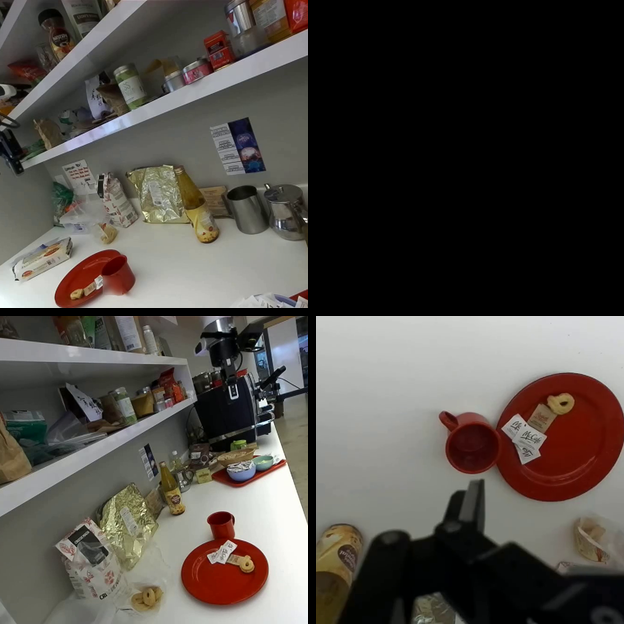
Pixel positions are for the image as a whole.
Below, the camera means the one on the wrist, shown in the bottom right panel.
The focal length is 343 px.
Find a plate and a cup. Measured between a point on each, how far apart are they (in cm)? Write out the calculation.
Plate: at (587, 445), depth ≈ 67.0 cm
Cup: at (472, 448), depth ≈ 60.5 cm
Difference in the image plane ≈ 21.7 cm
Depth difference = 67.0 - 60.5 = 6.5 cm
Distance = √(difference in the image plane² + depth difference²) = √(21.7² + 6.5²) = 22.7 cm
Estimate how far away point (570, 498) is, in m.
0.693
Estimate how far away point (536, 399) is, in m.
0.605
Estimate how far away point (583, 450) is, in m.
0.672
